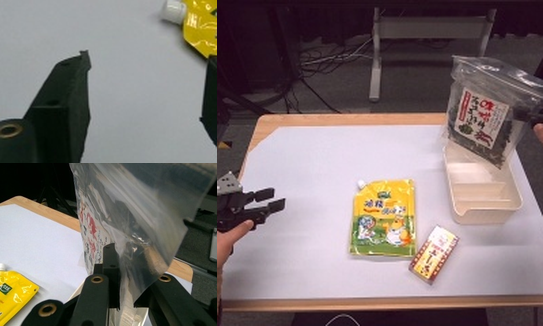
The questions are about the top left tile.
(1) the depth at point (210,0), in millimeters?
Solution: roughly 326 mm
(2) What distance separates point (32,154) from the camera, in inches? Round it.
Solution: roughly 3 in
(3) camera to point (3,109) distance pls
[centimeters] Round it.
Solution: roughly 22 cm
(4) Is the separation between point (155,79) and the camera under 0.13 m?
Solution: no
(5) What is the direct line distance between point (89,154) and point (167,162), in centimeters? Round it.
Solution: roughly 6 cm
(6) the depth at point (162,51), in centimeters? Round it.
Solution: roughly 28 cm
